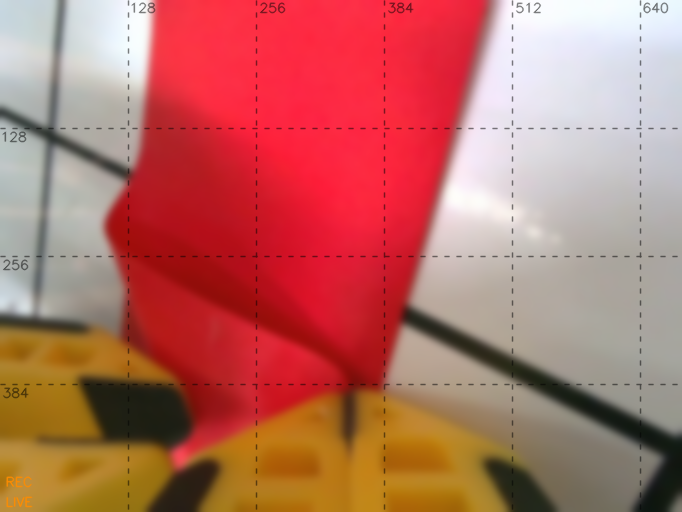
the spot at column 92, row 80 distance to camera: 13.7 centimeters.
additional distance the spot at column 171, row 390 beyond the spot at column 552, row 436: 2.2 centimeters.
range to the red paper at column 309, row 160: 9.4 centimeters.
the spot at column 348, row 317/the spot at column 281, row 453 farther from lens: The spot at column 348, row 317.
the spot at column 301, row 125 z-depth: 9.4 centimeters.
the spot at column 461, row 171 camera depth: 7.8 centimeters.
